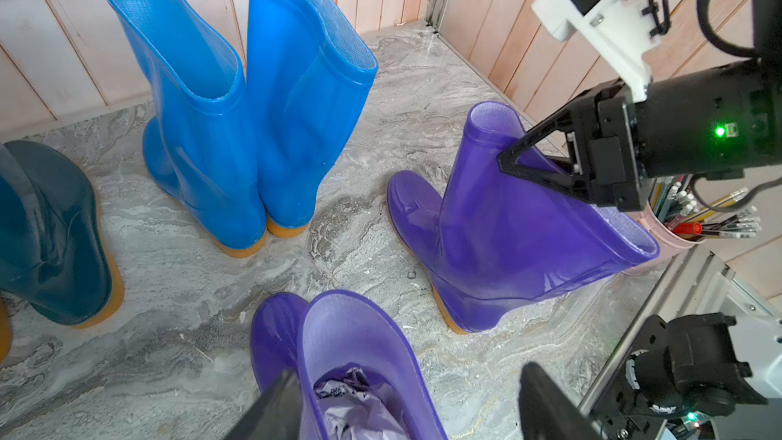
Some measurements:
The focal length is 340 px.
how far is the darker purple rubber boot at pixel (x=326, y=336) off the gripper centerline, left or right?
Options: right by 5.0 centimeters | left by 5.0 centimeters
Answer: left by 5.0 centimeters
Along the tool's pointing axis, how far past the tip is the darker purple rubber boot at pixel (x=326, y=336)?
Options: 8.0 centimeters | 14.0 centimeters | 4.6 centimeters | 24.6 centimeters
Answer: 8.0 centimeters
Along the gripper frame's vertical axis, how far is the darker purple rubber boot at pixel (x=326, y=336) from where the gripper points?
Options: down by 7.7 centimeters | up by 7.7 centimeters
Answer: down by 7.7 centimeters
